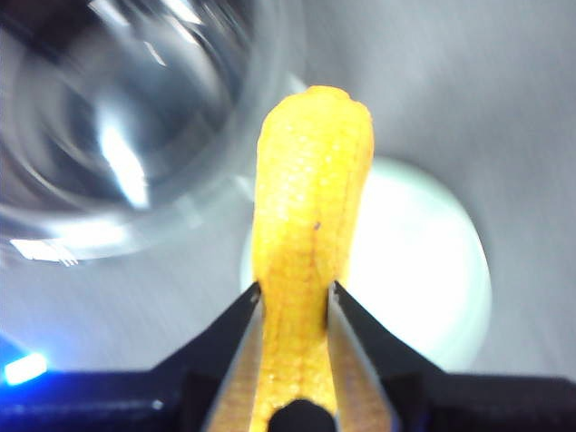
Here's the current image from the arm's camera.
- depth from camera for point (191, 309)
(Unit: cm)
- 36.1 centimetres
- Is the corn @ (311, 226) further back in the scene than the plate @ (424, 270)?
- No
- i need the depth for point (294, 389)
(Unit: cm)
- 12.4 centimetres
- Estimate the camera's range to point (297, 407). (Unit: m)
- 0.115 metres
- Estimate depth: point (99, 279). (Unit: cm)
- 35.9 centimetres
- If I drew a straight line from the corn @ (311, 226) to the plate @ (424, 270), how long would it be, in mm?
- 266 millimetres
